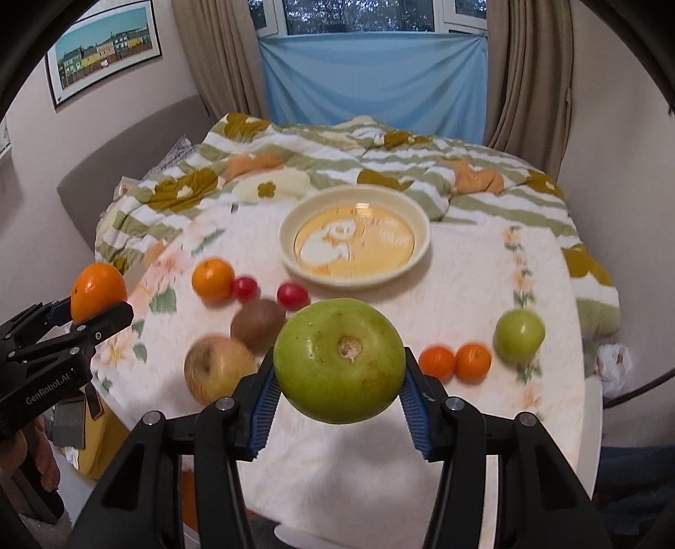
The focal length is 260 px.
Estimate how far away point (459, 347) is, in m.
0.240
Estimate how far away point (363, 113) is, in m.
1.269
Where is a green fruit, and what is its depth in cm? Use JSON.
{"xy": [338, 353], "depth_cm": 8.5}
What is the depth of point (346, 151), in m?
0.906
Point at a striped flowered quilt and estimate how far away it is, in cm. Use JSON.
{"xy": [249, 158], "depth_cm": 87.7}
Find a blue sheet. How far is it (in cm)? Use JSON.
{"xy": [422, 82], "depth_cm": 101.9}
